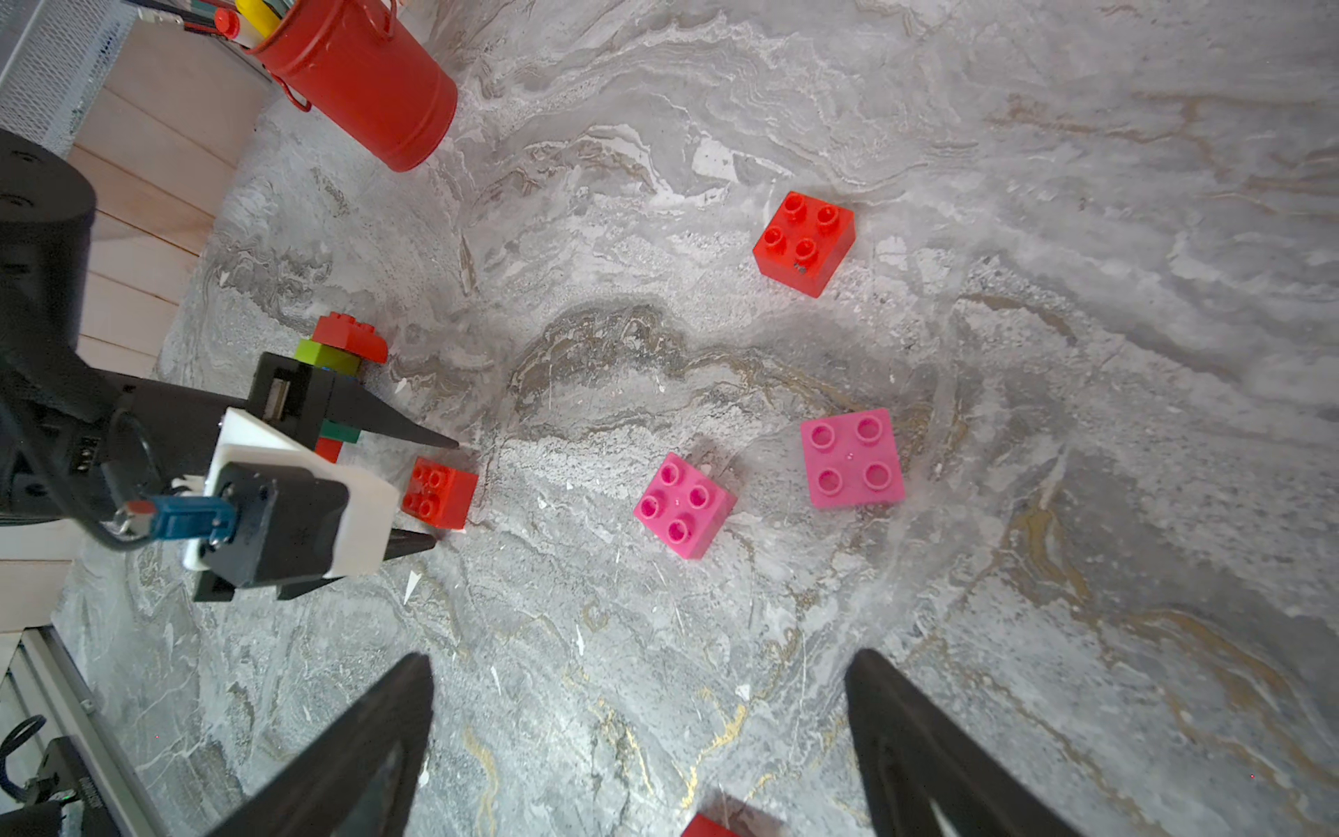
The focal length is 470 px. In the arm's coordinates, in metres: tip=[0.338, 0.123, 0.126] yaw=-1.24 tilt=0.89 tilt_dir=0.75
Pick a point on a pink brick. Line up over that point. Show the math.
Pink brick: at (685, 503)
Going straight down, the gripper lands at: (772, 631)
Offset right in the image: about -0.029 m
Offset up in the image: about 0.048 m
Image right, in the arm's axes = (cos(yaw), sin(yaw)) = (cos(-1.24), sin(-1.24)) = (0.325, -0.946)
Image up, in the arm's axes = (-sin(yaw), cos(yaw)) = (0.946, 0.325)
Move = offset right * image right + offset up * image up = -0.029 * (0.325, -0.946) + 0.048 * (0.946, 0.325) = (0.036, 0.043) m
Target = tip + move = (0.338, 0.123) + (0.036, 0.043) = (0.374, 0.166) m
Distance to move = sqrt(0.036^2 + 0.043^2) = 0.056 m
Lined up already (within 0.02 m)? 0.056 >= 0.02, so no
